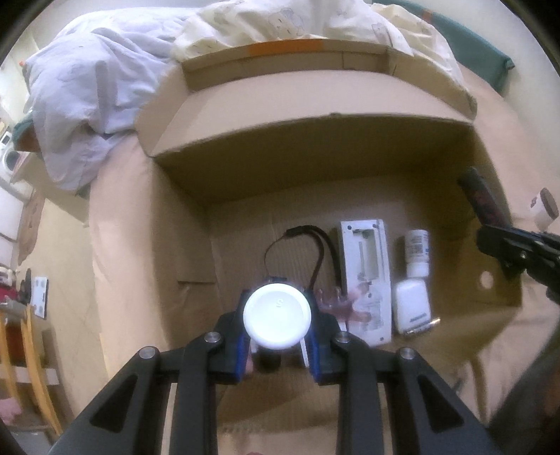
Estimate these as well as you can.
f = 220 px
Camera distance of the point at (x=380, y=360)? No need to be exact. 6 cm
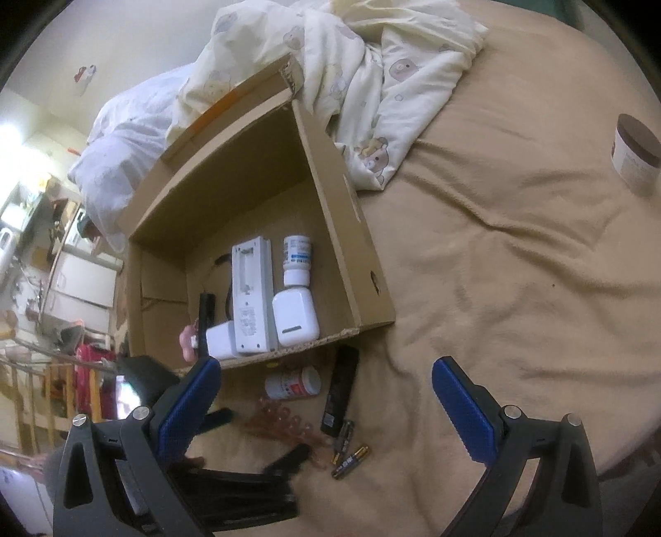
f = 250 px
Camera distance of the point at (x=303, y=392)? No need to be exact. 20 cm
